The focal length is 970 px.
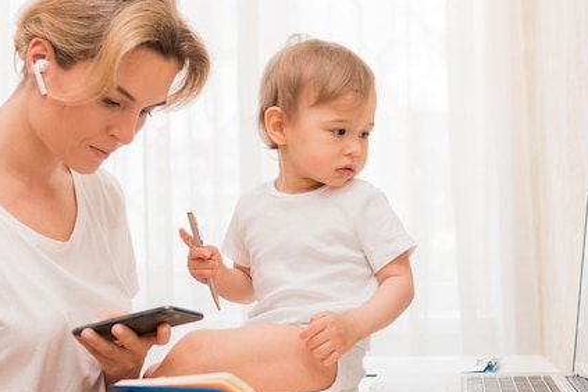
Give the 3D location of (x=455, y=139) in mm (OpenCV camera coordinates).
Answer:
(415, -145, 2504)

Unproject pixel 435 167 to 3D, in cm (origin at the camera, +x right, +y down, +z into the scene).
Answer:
(37, -7, 254)

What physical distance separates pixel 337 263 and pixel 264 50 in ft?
4.25

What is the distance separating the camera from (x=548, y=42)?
1.94 m

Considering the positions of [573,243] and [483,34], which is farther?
[483,34]

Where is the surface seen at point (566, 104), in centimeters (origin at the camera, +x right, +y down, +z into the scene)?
(47, -16, 168)

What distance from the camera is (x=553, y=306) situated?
2.01 m

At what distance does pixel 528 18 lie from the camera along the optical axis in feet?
8.14

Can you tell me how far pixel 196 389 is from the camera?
102 centimetres

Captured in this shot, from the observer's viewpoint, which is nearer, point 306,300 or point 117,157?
point 306,300

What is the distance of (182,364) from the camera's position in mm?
1300

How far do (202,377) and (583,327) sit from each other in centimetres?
63

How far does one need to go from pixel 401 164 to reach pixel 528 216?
13.9 inches

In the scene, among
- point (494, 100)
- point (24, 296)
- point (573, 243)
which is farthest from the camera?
point (494, 100)

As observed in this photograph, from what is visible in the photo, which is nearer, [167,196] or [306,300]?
[306,300]

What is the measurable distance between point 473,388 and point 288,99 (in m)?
0.52

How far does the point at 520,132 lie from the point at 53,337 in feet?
4.89

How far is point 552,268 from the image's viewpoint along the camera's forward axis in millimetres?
2065

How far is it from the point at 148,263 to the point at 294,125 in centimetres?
121

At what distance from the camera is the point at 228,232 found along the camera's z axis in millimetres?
1572

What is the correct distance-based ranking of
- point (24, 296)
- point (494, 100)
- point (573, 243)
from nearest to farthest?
point (24, 296)
point (573, 243)
point (494, 100)

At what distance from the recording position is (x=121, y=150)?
260 cm

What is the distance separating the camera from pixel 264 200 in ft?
4.96
